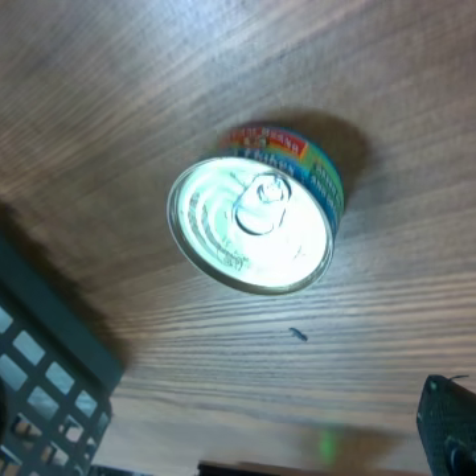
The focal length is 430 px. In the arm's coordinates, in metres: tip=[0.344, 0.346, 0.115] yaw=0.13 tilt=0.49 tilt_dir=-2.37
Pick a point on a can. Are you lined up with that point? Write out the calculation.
Can: pixel (257, 197)
Going straight down, the gripper lands at: (315, 174)
Offset right in the image ≈ -0.021 m
Offset up in the image ≈ -0.011 m
Image right, in the arm's axes = (cos(yaw), sin(yaw)) = (cos(0.13), sin(0.13)) = (0.992, 0.130)
Image up, in the arm's axes = (-sin(yaw), cos(yaw)) = (-0.130, 0.992)
Move = offset right × image right + offset up × image up = -0.021 × (0.992, 0.130) + (-0.011) × (-0.130, 0.992) = (-0.019, -0.014) m
Target = tip + move = (0.344, 0.346) + (-0.019, -0.014) = (0.325, 0.332) m
Length of the move = √((-0.019)² + (-0.014)²) = 0.024 m
Lined up (within 0.02 m)? 0.024 ≥ 0.02, so no
